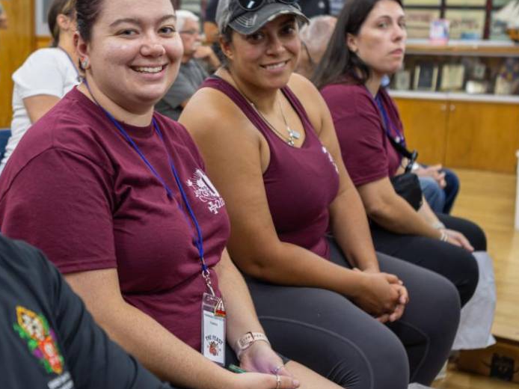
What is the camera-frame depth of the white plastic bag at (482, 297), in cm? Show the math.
Opposite edges: (487, 252), (465, 350)
Actual size across the view: about 35.0 cm
Apparent size = sqrt((487 - 465)^2 + (350 - 252)^2) = 100 px
Focal length: about 700 px
Depth = focal length * actual size / apparent size = 700 * 35.0 / 100 = 245.0 cm
